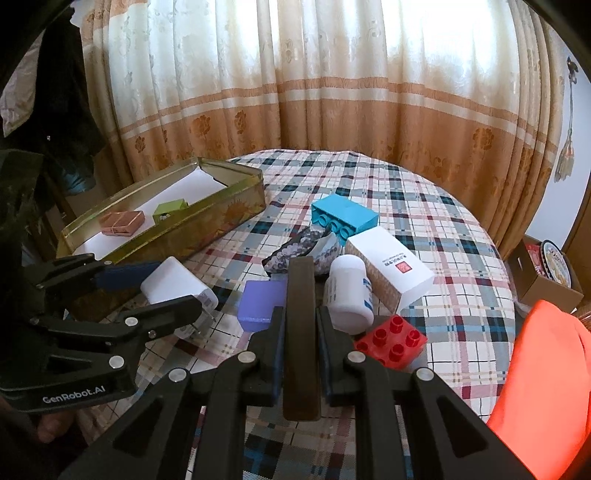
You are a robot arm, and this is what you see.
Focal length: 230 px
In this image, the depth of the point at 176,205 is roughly 0.244 metres.
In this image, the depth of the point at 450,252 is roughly 0.200 metres.
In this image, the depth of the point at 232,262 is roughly 0.223 metres.
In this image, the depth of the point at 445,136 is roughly 0.503 metres.
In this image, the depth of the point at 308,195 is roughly 0.318 metres.
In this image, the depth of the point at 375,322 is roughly 0.157 metres.
